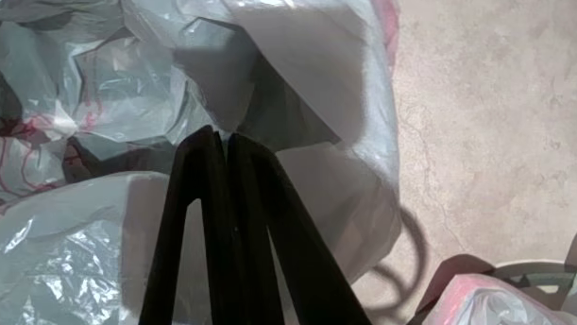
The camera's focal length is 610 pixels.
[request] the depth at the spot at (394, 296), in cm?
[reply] The spot at (394, 296) sits about 51.3 centimetres away.
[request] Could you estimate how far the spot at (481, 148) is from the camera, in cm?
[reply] It's roughly 50.1 centimetres from the lens.
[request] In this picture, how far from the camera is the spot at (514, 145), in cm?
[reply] Its depth is about 50.0 centimetres.
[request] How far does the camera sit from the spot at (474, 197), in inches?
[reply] It's 19.9 inches away.
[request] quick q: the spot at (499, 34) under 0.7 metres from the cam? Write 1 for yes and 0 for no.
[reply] 1
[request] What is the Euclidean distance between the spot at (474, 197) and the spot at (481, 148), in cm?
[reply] Looks like 3.9 centimetres.
